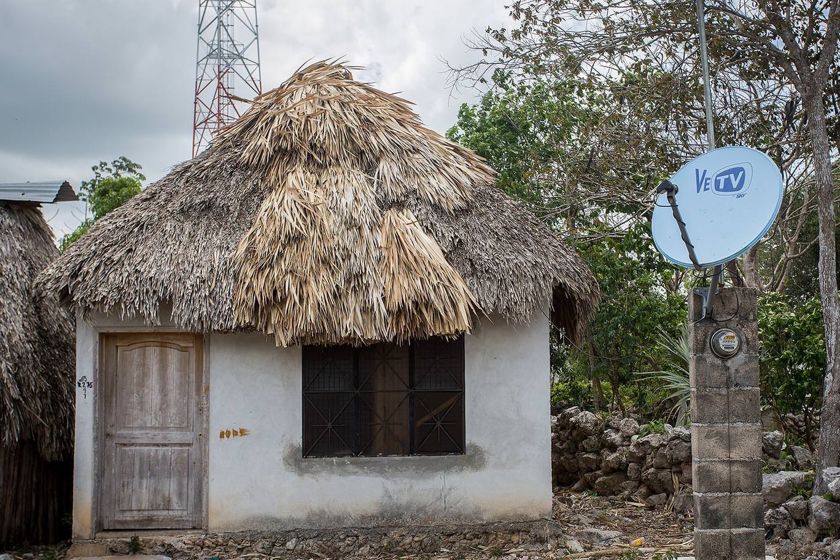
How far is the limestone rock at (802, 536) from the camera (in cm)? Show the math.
Edge pixels: (788, 538), (815, 533)
True size ≈ 23.0 cm
Apparent size = sqrt((815 - 788)^2 + (538 - 533)^2) = 27 px
Focal length ≈ 750 px
Depth = focal length * true size / apparent size = 750 * 23.0 / 27 = 638.9 cm
